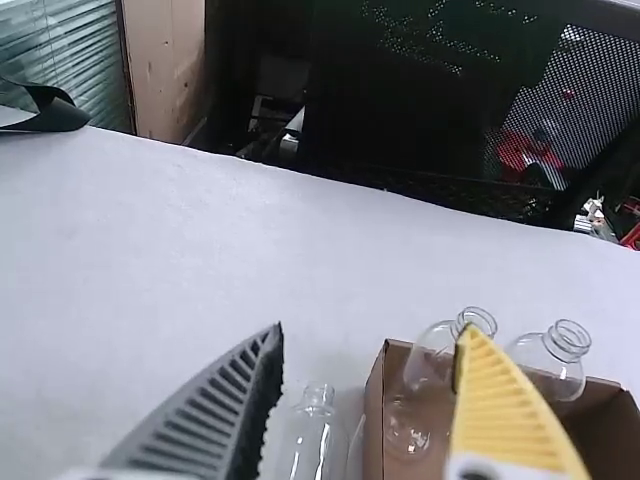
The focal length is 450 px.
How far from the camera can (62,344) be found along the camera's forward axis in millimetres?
276

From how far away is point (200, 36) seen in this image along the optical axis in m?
1.301

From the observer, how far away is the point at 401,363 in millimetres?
272

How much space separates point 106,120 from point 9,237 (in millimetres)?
680

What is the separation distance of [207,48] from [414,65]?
1.001 m

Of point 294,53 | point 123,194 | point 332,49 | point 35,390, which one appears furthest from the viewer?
point 294,53

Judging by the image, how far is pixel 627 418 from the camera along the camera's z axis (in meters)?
0.264

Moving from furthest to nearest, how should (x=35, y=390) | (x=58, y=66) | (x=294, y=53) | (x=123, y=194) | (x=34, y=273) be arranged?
(x=294, y=53) → (x=58, y=66) → (x=123, y=194) → (x=34, y=273) → (x=35, y=390)

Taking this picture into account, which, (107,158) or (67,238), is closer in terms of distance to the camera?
(67,238)

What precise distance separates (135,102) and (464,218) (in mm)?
840

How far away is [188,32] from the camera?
121.4 centimetres

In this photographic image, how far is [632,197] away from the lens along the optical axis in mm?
1950

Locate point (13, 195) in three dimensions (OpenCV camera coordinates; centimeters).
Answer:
(-25.4, -3.8, 37.5)

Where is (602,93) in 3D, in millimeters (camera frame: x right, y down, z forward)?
(351, -184, 562)

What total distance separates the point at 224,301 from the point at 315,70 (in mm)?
390

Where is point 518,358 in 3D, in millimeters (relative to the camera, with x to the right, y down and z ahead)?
(101, 59, 229)

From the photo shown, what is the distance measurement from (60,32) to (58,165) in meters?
0.481

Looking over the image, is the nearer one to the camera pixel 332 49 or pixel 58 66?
pixel 332 49

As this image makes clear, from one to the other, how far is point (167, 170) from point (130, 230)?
0.307 feet

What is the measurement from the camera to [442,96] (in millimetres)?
593

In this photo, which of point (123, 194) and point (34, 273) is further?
point (123, 194)

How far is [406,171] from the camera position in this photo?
674 mm

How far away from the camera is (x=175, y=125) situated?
1267 millimetres
